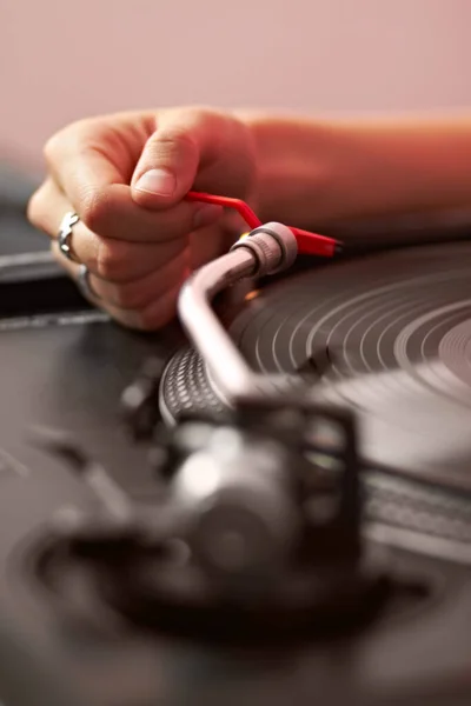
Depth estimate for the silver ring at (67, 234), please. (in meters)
0.635 m

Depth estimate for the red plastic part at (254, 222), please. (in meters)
0.602 m

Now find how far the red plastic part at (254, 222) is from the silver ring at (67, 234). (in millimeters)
84 mm

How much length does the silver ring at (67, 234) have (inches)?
0.8 in

